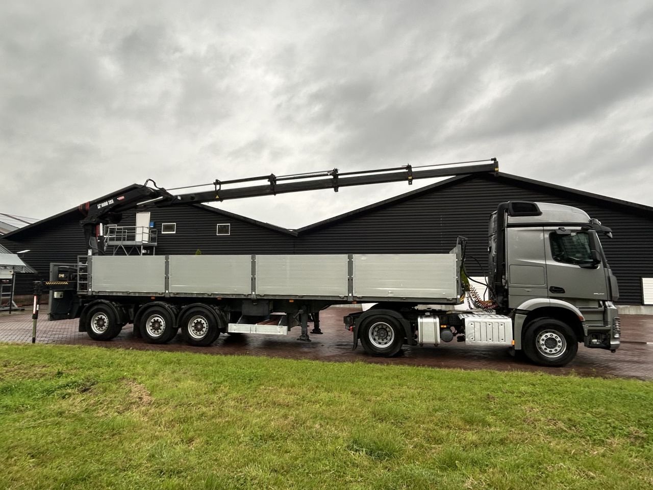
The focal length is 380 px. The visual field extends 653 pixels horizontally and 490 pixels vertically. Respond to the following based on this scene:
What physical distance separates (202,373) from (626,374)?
320 inches

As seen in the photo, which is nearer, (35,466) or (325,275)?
(35,466)

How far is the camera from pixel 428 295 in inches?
339

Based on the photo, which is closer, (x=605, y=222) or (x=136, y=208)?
(x=136, y=208)

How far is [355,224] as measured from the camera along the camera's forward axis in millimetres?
22328

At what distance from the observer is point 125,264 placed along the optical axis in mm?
10570

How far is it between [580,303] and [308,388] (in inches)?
248

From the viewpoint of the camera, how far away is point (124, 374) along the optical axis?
20.5 ft

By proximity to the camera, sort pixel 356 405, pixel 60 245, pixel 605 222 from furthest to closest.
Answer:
pixel 60 245
pixel 605 222
pixel 356 405

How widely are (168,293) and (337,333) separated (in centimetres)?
573

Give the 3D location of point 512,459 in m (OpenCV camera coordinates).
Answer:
(1.71, 1.97, 3.45)

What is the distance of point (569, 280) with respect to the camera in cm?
809

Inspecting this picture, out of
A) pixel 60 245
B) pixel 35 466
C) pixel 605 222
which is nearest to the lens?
pixel 35 466

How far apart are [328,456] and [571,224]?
24.9 ft

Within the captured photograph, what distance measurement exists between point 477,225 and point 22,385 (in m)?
20.0

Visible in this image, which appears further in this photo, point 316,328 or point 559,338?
point 316,328

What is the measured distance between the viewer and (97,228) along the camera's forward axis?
1268 centimetres

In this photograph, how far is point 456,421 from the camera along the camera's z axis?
433 centimetres

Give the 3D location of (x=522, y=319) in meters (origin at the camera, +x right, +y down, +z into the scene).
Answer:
(4.30, 1.63, 8.25)

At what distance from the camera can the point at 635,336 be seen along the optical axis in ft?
41.3

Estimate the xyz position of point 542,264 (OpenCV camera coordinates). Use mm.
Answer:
(4748, 420, 8266)

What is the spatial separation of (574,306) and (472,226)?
13.1 meters

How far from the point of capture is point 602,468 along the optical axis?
3.32 m
